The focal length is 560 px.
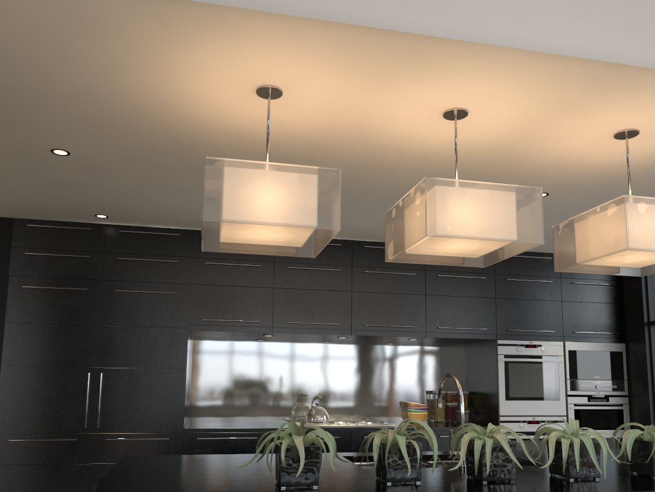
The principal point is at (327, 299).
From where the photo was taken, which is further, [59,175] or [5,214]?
[5,214]

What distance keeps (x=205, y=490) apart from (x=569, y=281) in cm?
473

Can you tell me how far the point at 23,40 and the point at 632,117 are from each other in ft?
8.94

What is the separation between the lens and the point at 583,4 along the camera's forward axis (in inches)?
90.2

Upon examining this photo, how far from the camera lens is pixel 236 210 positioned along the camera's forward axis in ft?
7.11

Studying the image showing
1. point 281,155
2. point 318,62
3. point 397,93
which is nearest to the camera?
point 318,62

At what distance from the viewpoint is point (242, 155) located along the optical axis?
10.8ft

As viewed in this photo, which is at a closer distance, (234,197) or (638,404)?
(234,197)

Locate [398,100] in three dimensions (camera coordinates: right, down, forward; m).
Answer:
(0.33, -0.92, 2.62)

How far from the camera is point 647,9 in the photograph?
7.73 feet

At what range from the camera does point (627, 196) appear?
2.56 metres

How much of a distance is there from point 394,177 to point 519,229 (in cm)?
135

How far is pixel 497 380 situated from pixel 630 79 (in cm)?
342

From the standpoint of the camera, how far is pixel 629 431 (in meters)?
2.44

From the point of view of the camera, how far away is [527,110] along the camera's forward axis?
2.70 m

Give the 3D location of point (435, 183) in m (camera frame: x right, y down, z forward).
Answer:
(0.45, -0.49, 2.36)

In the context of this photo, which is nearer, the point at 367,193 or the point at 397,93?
the point at 397,93

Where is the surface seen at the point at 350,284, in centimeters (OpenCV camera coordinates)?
(21, -15, 516)

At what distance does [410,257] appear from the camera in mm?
2875

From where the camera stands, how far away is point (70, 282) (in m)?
4.67

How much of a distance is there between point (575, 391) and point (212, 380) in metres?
3.52

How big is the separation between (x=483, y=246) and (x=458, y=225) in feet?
1.03

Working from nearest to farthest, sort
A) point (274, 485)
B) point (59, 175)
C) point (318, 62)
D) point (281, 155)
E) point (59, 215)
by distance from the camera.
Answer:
point (274, 485) → point (318, 62) → point (281, 155) → point (59, 175) → point (59, 215)
